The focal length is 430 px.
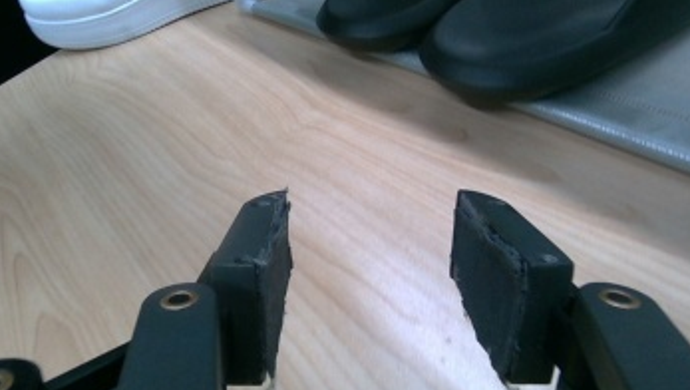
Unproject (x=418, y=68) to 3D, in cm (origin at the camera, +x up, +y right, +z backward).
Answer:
(7.8, 4.5, -26.8)

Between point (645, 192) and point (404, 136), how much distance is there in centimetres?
11.5

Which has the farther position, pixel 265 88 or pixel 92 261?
pixel 265 88

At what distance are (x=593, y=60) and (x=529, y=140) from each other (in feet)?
0.148

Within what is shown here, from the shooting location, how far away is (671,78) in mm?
216

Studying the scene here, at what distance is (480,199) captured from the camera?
96mm

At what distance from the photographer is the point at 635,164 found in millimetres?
196

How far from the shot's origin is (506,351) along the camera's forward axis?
0.257 ft

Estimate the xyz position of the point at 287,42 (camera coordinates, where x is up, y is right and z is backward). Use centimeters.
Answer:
(11.9, -4.5, -33.8)

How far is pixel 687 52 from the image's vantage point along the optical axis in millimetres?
224

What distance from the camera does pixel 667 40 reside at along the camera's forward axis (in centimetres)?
23.2

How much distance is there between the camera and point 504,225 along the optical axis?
8.5cm

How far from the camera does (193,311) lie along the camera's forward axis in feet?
0.215

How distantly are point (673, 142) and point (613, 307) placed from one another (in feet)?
0.543

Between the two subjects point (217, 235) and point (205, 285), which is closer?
point (205, 285)

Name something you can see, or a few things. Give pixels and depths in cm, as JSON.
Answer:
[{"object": "black shoes", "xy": [535, 16], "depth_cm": 22.0}]

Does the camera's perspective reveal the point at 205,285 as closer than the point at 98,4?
Yes

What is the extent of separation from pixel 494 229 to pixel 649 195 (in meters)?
0.142
